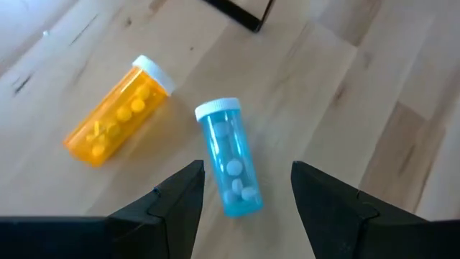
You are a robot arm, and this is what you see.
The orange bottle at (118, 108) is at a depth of 13 centimeters.
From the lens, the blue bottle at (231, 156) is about 13 centimeters away.
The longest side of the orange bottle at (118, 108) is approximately 6 centimeters.
